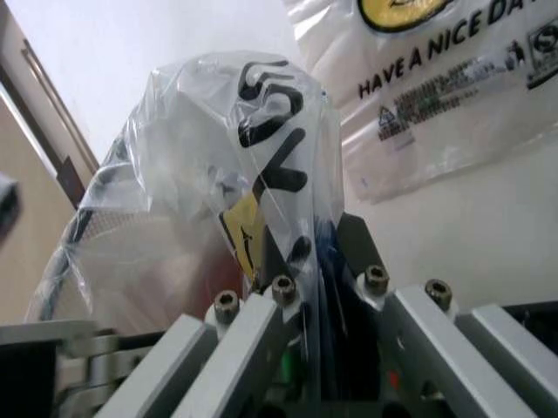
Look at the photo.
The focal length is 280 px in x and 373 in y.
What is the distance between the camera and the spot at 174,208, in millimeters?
186 mm
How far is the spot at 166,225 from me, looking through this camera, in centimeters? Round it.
19 cm
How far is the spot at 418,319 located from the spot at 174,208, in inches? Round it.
6 in
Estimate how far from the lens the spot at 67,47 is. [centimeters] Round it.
63 cm
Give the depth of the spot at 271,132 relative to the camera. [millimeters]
122 mm
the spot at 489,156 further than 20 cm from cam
Yes
